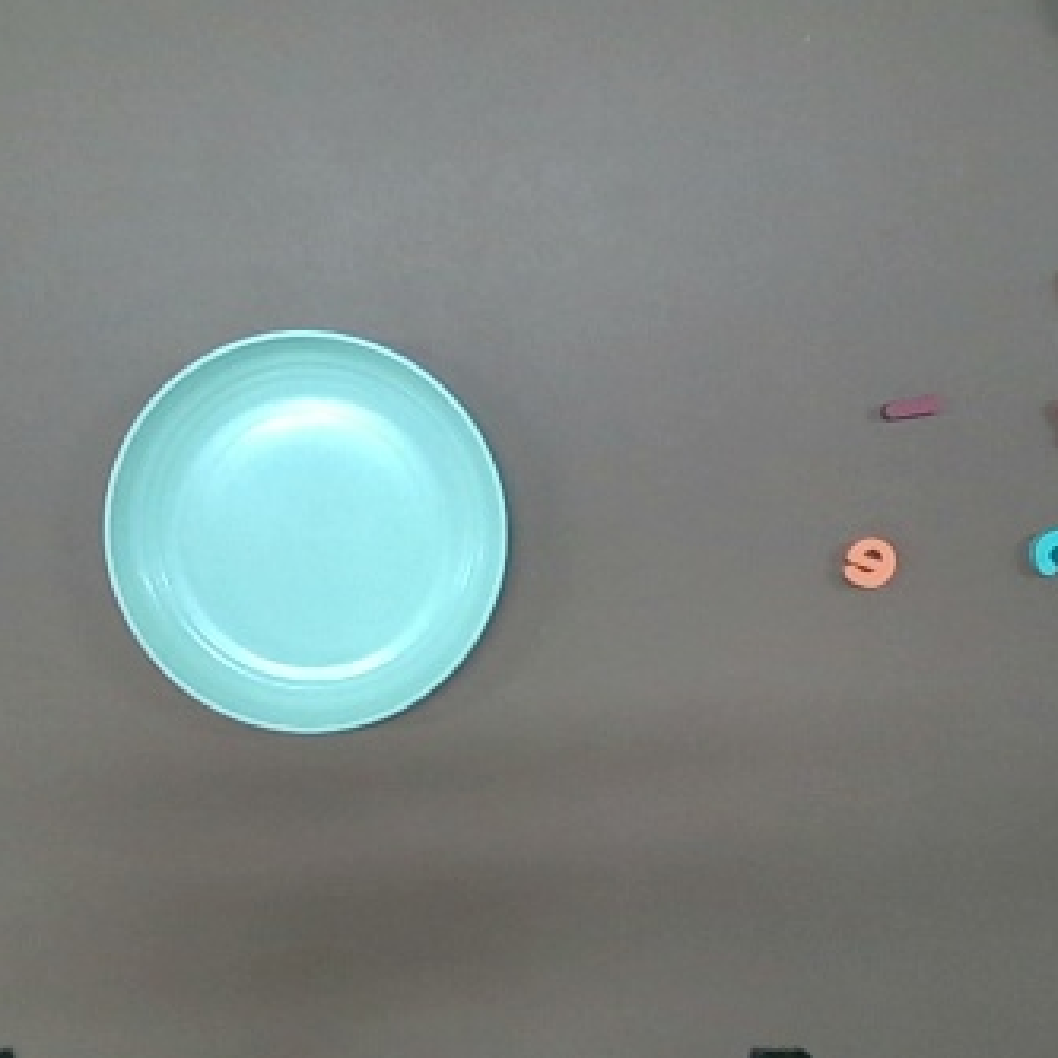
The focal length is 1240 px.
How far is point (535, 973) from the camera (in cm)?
66.4
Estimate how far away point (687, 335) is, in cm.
61.8
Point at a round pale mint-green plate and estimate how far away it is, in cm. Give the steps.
Position in the image: (309, 532)
Edge pixels: (163, 389), (448, 674)
Apparent span = sqrt((448 - 163)**2 + (674 - 389)**2) = 403 px
Physical span ~ 19.8 cm
Distance from the camera = focal length * physical span / apparent span = 1240 * 19.8 / 403 = 60.9 cm
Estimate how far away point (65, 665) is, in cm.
63.5
